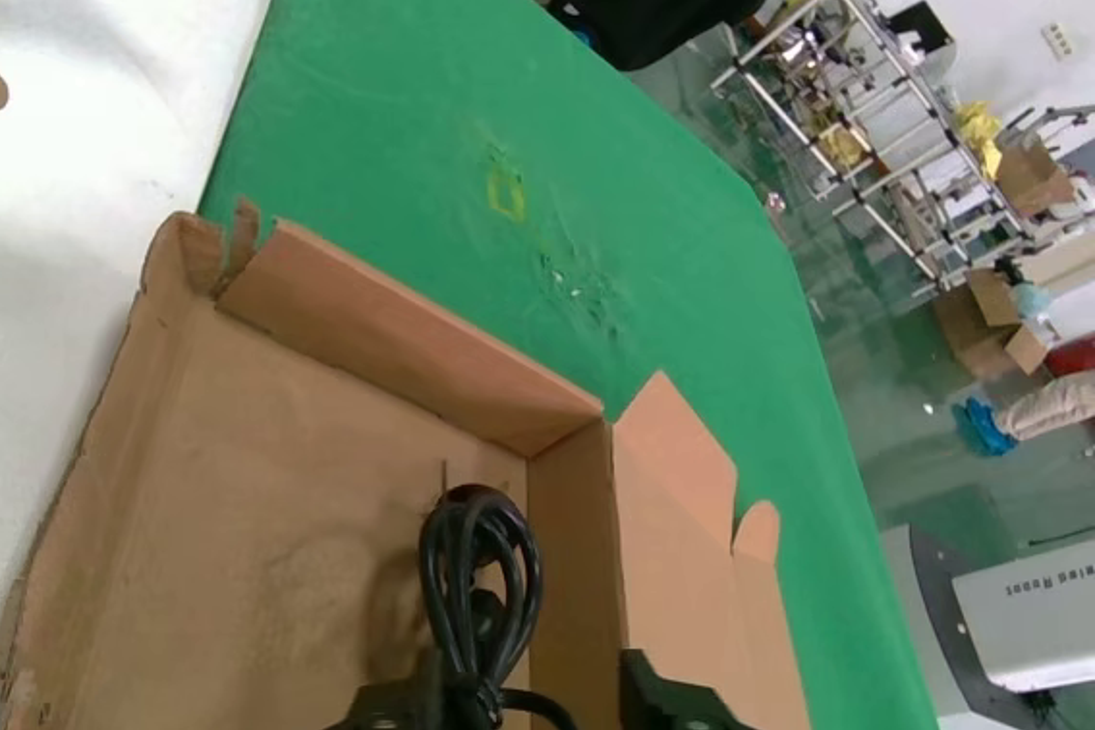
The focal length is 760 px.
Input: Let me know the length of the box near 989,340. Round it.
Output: 2 feet
